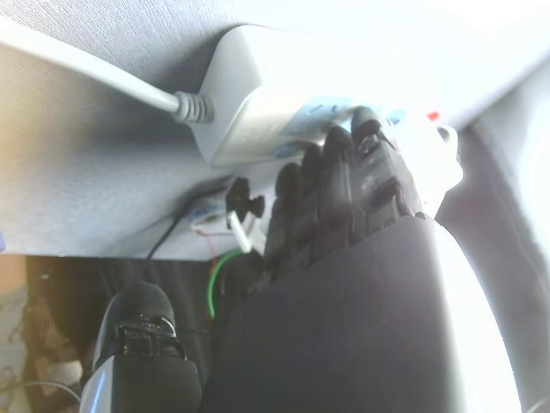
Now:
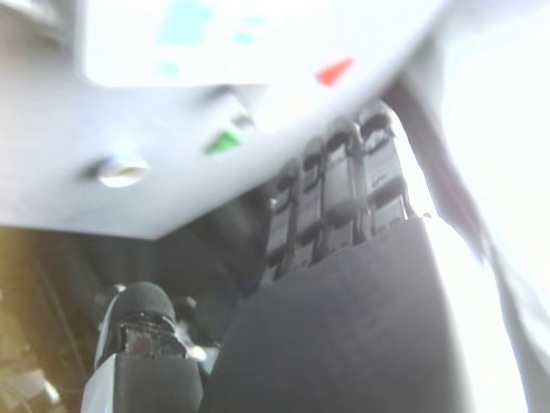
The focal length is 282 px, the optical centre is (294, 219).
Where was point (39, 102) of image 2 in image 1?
[161, 172]
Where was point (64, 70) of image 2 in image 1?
[191, 148]
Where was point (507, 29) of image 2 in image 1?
out of view
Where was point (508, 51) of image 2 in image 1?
out of view
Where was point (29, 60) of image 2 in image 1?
[166, 143]
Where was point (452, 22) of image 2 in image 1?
[540, 78]
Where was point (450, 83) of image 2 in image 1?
[531, 136]
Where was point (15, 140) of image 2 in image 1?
[130, 199]
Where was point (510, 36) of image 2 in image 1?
out of view
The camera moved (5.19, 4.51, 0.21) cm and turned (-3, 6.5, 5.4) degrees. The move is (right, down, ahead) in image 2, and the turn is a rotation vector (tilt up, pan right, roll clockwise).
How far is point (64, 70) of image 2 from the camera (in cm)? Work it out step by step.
Match in image 1: (191, 148)
Lens distortion: small
Without the rotation = (191, 148) rotated by (3, -6.5, -5.4) degrees = (144, 140)
Disparity in x = 144 - 64 = 80 px
Pixels from centre = 144 - 294 = -150 px
Depth = (focal length · move right - pixels from centre · move ahead) / disparity = (282 · 5.19 - (-150) · 0.21) / 80 = (1463.58 - (-31.5)) / 80 = 1495.08 / 80 = 18.7 cm
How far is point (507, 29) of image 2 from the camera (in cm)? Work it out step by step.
Match in image 1: out of view, so can't triangulate
Depth ≈ 40.7 cm
